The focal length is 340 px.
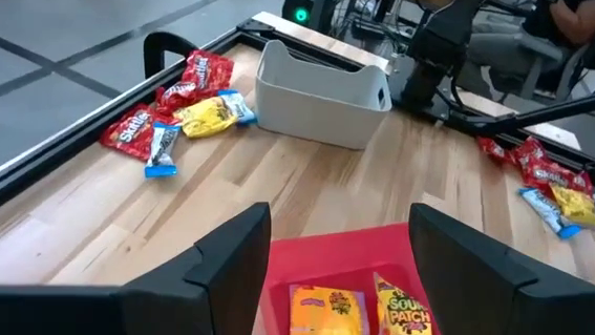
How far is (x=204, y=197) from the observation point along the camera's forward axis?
39.9 centimetres

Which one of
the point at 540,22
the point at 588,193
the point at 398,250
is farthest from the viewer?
the point at 540,22

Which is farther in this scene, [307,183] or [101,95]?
[101,95]

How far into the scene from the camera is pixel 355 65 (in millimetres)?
683

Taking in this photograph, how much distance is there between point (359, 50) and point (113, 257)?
0.642 meters

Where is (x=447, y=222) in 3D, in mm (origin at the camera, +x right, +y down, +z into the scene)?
(40, 14, 88)

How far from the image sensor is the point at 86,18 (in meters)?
2.285

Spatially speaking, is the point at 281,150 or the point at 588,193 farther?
the point at 588,193

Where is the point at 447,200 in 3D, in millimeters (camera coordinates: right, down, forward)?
(217, 47, 482)

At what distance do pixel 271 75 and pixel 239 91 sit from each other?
59 millimetres

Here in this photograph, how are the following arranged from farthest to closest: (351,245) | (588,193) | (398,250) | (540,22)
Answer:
(540,22) > (588,193) > (398,250) > (351,245)

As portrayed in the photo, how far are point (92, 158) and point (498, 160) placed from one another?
0.618 m

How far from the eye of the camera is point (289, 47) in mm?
698

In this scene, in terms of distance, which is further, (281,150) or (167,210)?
(281,150)

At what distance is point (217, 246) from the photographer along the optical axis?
0.243 feet

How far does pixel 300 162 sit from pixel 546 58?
1832 mm

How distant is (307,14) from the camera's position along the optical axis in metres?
1.998

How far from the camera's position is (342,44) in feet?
2.518

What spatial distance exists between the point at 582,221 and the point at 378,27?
230.7cm

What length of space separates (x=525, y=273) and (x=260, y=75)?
0.468 m

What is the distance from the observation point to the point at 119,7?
8.164 ft

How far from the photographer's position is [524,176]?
55.8cm

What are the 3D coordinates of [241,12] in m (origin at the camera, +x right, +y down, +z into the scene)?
(-0.470, -1.321, 2.880)
